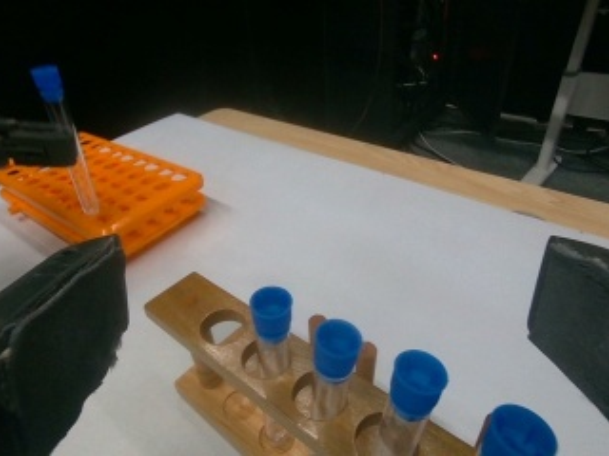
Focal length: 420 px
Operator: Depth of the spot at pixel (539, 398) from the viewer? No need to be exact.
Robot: Around 254 mm
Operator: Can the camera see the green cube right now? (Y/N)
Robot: N
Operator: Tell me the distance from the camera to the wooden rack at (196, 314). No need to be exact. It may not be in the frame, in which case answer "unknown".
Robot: Around 207 mm
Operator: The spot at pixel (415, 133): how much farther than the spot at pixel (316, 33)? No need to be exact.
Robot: Around 468 mm
